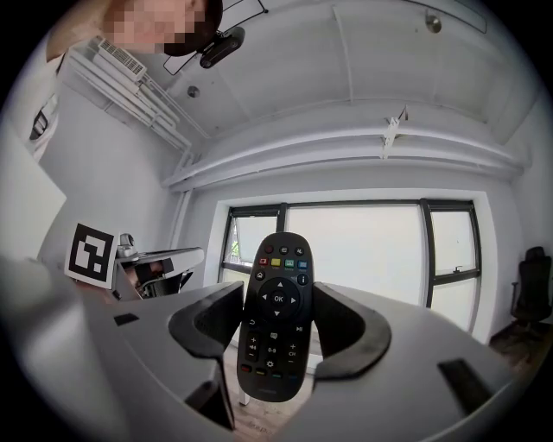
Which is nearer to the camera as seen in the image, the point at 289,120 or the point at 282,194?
the point at 282,194

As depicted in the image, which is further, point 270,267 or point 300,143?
point 300,143

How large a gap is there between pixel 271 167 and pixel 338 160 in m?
0.66

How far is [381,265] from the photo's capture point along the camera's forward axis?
109.5 centimetres

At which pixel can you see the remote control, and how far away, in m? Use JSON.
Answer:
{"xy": [276, 318], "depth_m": 0.092}

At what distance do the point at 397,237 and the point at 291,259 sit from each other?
62.77 inches

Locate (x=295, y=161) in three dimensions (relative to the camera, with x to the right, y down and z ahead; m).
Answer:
(0.168, -0.557, 1.159)

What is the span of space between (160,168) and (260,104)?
2.02 m

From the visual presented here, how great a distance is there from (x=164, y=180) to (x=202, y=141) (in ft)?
3.82

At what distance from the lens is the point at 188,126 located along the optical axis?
1.89 metres

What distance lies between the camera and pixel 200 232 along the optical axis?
5.818 feet

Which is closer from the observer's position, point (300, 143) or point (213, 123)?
point (300, 143)

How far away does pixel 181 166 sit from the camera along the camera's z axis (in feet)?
5.79

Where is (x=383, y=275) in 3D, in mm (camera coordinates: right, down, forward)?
(1071, 561, 1060)

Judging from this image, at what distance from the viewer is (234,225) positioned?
2.04 meters

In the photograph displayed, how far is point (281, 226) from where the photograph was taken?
1.59 meters

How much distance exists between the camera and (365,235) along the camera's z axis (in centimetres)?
124.6

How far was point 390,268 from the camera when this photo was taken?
1.05 metres
